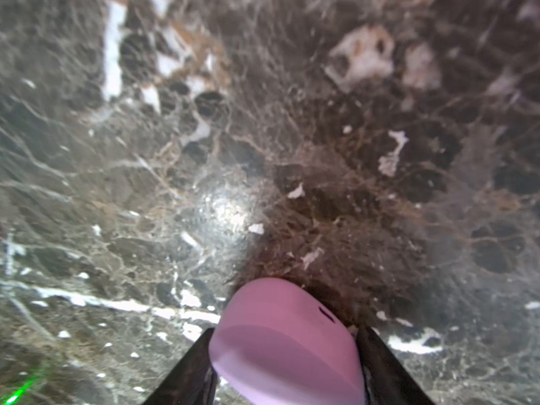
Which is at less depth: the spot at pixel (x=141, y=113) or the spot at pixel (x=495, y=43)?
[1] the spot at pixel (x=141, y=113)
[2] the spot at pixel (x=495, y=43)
2

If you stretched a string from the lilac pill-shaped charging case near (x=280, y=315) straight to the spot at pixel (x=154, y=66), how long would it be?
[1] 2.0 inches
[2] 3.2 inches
2

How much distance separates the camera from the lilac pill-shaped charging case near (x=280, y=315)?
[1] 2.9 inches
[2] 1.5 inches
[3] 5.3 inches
1

